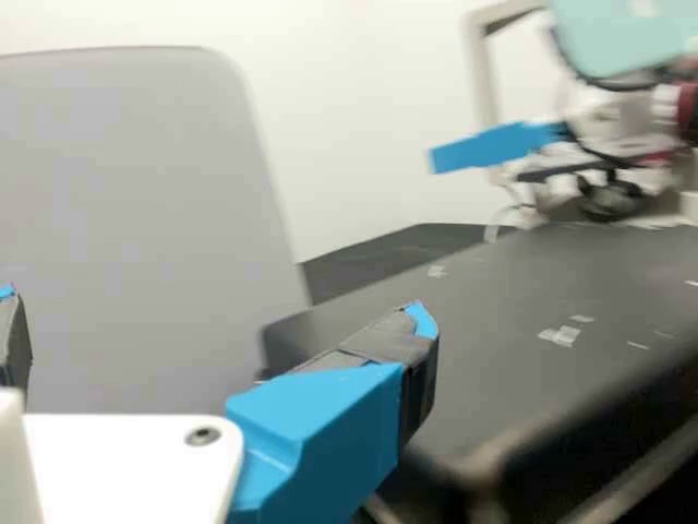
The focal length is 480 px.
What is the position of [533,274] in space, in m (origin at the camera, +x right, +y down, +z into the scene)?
(0.157, 0.009, 0.412)

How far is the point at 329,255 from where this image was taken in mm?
1372

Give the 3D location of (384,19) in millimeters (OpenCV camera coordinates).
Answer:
(107, -693, 1398)

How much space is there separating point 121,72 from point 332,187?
1.001m

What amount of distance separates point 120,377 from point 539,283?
346 mm

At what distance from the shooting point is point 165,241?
1.374 ft

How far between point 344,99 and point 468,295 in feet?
3.607

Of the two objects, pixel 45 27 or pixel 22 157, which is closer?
pixel 22 157

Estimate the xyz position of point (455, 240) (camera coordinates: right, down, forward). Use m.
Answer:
(0.269, -0.057, 1.204)

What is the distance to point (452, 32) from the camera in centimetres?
126.6

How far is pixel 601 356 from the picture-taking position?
0.871 ft

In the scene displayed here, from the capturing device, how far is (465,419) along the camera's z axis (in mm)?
238

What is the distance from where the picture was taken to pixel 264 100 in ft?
4.116

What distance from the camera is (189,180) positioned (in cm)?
43.0

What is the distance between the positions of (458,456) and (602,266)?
0.824ft

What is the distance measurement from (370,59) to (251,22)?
36.0 cm

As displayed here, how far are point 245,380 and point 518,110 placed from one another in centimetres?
96.1

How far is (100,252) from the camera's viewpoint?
15.37 inches

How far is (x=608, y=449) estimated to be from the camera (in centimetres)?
22.9

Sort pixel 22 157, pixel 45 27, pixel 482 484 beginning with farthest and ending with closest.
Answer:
pixel 45 27 > pixel 22 157 > pixel 482 484

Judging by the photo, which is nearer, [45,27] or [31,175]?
[31,175]

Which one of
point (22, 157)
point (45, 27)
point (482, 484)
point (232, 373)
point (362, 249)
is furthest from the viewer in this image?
point (362, 249)

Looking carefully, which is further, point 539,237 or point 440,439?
point 539,237
